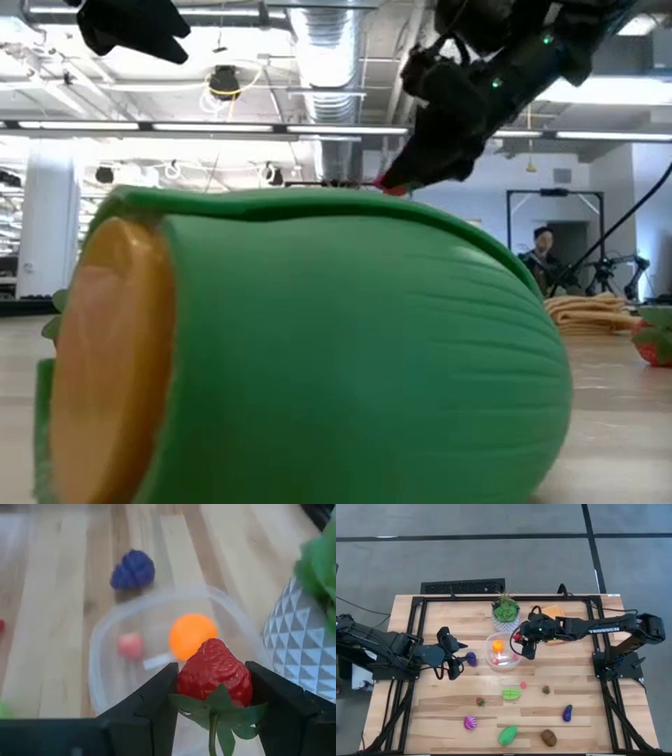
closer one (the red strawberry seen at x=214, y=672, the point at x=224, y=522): red strawberry seen at x=214, y=672
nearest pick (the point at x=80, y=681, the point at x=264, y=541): point at x=80, y=681
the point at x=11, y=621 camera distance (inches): 13
